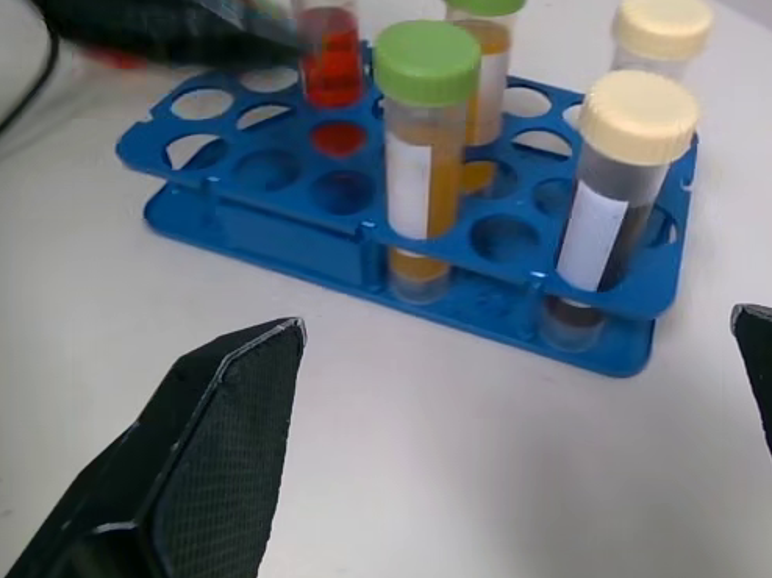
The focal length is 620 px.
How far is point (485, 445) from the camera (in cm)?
23.6
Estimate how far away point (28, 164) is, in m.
0.314
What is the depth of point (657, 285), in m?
0.237
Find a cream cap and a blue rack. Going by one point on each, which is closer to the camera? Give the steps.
Cream cap: pixel (636, 114), depth ~ 18.3 cm
Blue rack: pixel (258, 199), depth ~ 24.9 cm
Depths: 18.3 < 24.9
Answer: cream cap
